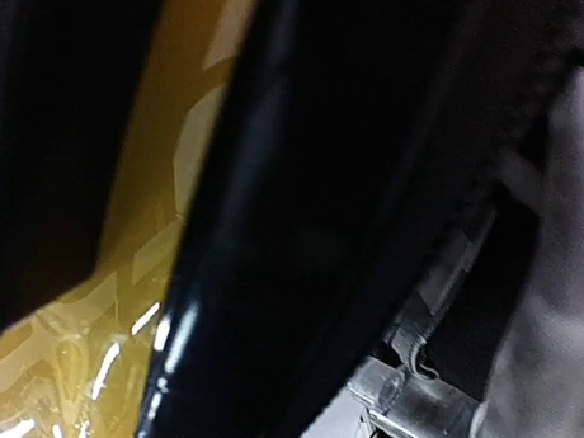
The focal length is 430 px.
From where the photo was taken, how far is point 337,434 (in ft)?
2.261

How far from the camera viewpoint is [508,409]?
0.086 m

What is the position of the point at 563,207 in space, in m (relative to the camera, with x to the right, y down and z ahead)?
(0.057, -0.003, 0.078)

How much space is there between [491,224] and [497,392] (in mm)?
85

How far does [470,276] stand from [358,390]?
0.105 m

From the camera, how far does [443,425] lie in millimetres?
183

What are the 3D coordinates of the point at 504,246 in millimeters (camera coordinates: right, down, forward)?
(82, 10, 153)

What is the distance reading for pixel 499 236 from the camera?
155 millimetres

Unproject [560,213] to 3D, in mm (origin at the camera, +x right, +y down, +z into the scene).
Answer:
(56, -2, 79)

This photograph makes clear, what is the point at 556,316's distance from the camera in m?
0.077

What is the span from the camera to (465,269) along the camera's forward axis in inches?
6.80

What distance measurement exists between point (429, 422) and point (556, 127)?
0.162 m

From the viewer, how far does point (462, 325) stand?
6.74 inches

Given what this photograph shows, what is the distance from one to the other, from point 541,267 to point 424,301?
11.2cm

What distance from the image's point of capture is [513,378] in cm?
8.7

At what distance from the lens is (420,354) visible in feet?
0.643
